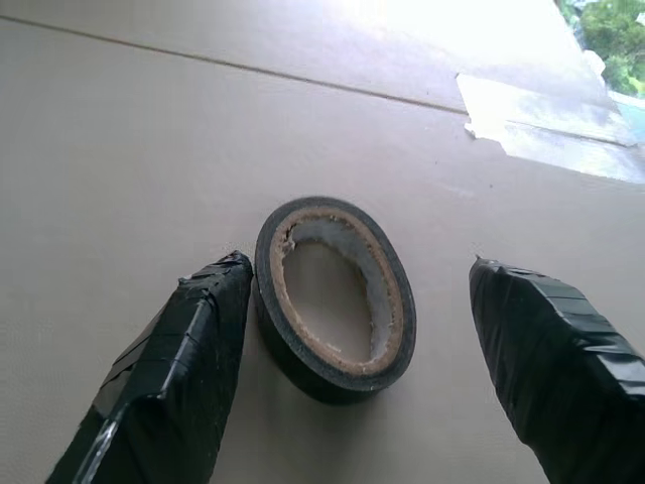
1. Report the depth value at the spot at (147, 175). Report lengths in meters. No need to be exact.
0.13 m
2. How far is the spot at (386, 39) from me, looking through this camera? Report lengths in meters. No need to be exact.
0.22 m
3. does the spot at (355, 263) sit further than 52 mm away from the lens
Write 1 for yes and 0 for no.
1
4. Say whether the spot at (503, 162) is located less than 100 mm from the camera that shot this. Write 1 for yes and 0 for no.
0
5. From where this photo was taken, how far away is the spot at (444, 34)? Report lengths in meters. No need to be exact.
0.24 m
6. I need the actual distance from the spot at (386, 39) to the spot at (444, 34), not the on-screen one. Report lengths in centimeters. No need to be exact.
5 cm
